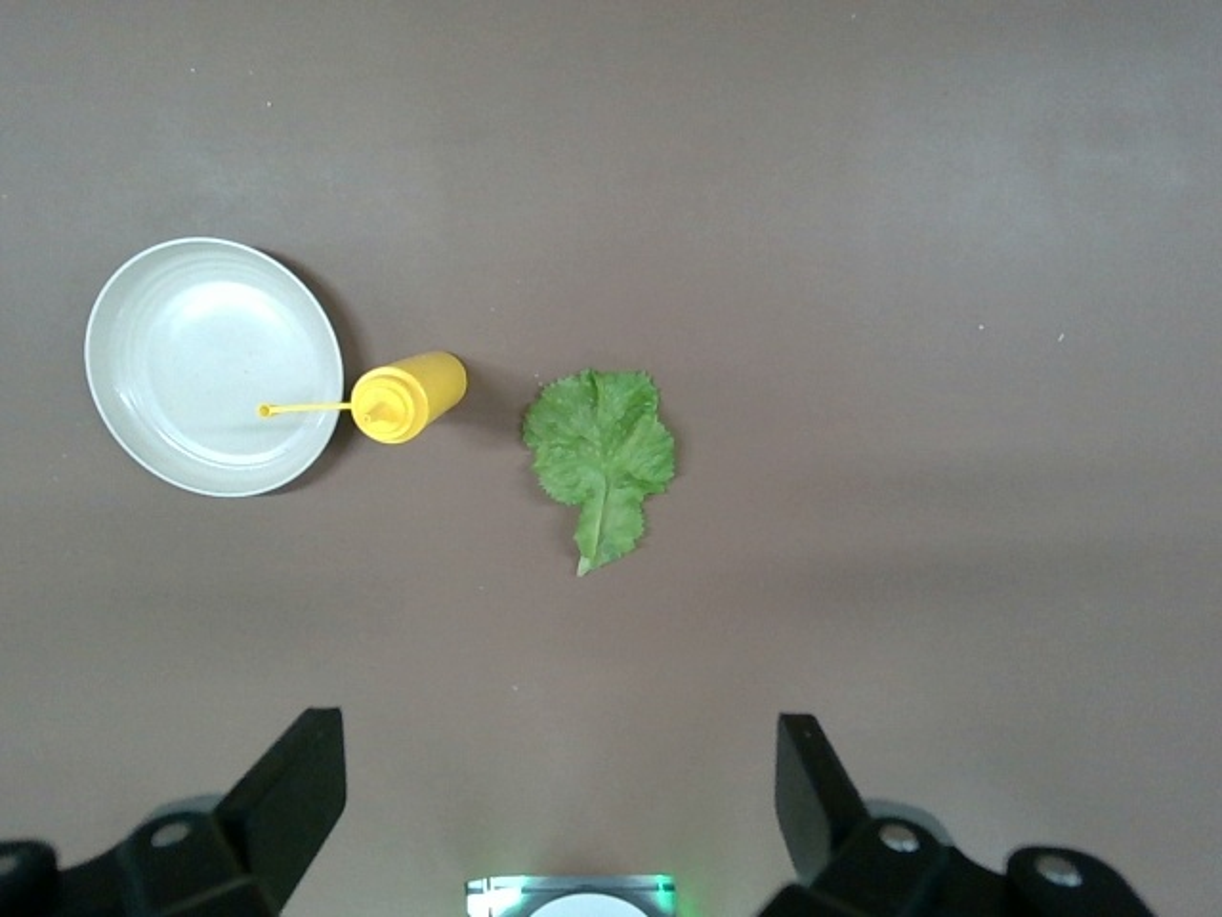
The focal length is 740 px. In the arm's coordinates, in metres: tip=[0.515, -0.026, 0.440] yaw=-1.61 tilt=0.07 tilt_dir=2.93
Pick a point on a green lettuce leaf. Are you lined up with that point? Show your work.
Green lettuce leaf: at (602, 444)
Spot straight below the gripper: (603, 436)
Error right in the picture ≈ -0.001 m
Error up in the picture ≈ -0.006 m
Picture right, in the arm's axes = (cos(yaw), sin(yaw)) = (cos(-1.61), sin(-1.61)) = (-0.039, -0.999)
Picture up, in the arm's axes = (-sin(yaw), cos(yaw)) = (0.999, -0.039)
Move = error right * picture right + error up * picture up = -0.001 * (-0.039, -0.999) + (-0.006) * (0.999, -0.039) = (-0.006, 0.001) m
Goal = tip + move = (0.515, -0.026) + (-0.006, 0.001) = (0.509, -0.025) m
Distance to move = sqrt((-0.006)^2 + 0.001^2) = 0.006 m
Lined up (within 0.02 m)? 0.006 < 0.02, so yes
